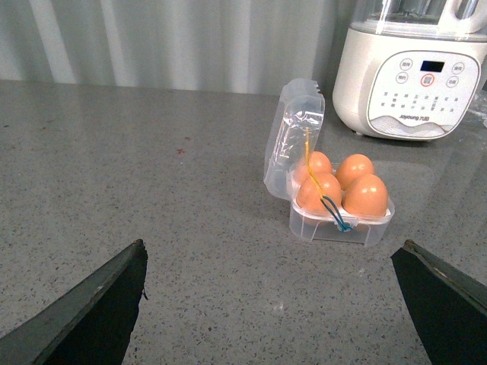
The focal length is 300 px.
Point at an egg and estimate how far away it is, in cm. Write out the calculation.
Pixel: (366, 198)
Endpoints: (345, 193), (387, 196)
Size in the image = √((387 - 345)² + (196 - 193)²) = 42 px
True size ≈ 3.8 cm
Distance = focal length · true size / size in the image = 300 · 3.8 / 42 = 27.1 cm
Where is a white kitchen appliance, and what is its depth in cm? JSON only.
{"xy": [408, 77], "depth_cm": 44.4}
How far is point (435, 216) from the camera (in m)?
0.344
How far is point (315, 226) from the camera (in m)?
0.286
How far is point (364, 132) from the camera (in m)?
0.525
